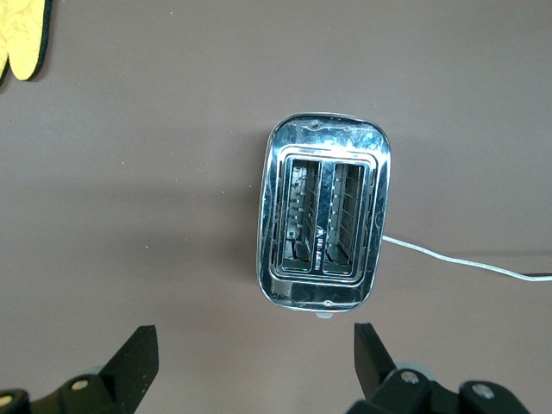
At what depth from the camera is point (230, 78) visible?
560mm

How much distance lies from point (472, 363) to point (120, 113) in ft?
2.597

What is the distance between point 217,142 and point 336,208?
0.249 meters

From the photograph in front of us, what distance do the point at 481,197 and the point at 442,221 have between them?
0.078 m

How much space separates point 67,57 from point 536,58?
78.2cm

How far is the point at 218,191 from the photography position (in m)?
0.588

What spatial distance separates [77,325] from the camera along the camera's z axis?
2.058 feet

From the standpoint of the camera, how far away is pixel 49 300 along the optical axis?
62.0 cm

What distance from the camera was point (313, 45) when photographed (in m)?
0.551

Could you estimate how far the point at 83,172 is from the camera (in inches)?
22.95

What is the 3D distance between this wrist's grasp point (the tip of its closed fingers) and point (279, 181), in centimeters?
25.6

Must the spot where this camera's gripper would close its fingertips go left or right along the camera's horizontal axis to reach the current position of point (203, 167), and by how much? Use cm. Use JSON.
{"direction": "left", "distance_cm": 12.0}

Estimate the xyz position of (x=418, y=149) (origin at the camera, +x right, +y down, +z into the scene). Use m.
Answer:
(0.243, -0.101, 0.574)

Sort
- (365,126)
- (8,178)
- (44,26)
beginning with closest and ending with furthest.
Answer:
(365,126)
(44,26)
(8,178)

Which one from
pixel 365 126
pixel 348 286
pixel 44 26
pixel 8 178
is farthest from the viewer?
pixel 8 178

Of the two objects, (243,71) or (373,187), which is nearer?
(373,187)

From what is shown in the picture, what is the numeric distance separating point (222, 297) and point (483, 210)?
0.495 meters

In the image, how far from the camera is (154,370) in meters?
0.152

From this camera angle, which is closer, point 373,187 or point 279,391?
point 373,187

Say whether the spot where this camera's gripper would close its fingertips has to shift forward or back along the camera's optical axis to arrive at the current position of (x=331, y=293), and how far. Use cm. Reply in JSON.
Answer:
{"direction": "forward", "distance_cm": 26.0}

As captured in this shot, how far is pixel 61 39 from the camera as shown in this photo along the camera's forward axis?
21.71 inches

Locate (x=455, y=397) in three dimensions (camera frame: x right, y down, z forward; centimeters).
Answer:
(5.4, 5.8, 10.1)

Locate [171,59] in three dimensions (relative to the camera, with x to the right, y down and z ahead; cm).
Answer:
(-17.9, -25.0, 55.6)

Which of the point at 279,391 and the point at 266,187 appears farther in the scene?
the point at 279,391

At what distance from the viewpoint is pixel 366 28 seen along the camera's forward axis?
1.793 ft

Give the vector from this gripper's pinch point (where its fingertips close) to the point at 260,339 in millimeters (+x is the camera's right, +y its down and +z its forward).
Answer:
(-23, 188, 466)
